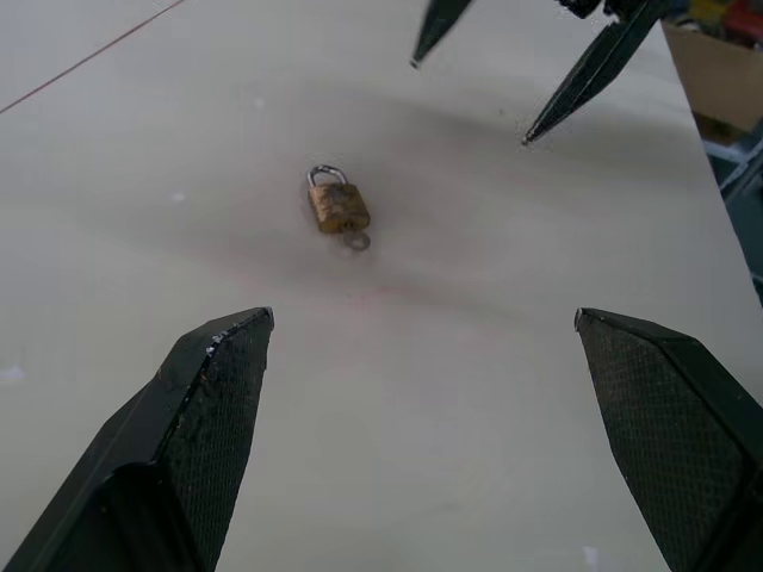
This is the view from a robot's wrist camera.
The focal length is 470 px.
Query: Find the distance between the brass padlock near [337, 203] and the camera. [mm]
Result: ~211 millimeters.
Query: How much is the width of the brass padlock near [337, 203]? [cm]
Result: ~2.3 centimeters.
